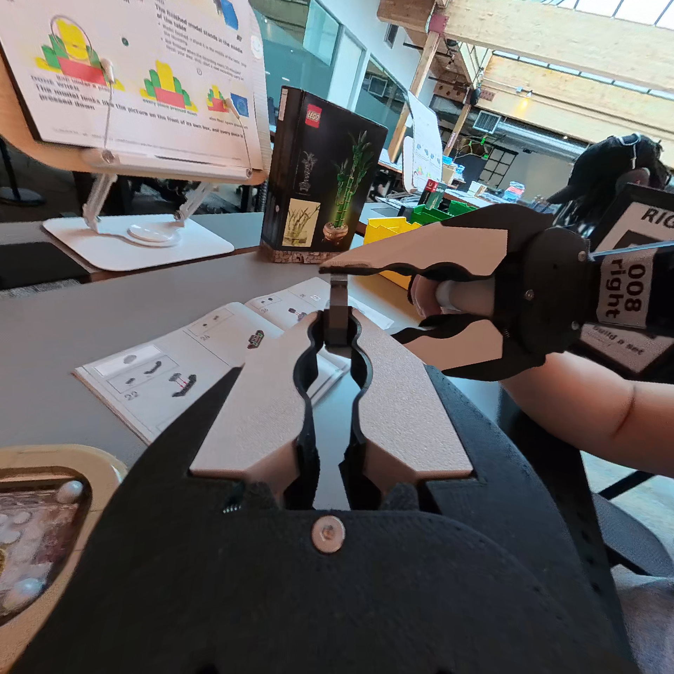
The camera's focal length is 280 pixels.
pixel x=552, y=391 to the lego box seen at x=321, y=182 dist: 462 millimetres
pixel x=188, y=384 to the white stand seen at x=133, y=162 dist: 249 millimetres
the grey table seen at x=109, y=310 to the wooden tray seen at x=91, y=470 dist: 230 millimetres
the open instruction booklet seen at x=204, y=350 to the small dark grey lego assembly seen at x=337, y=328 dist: 240 millimetres
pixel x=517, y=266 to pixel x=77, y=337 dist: 374 millimetres
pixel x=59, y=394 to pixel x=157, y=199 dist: 2774 millimetres
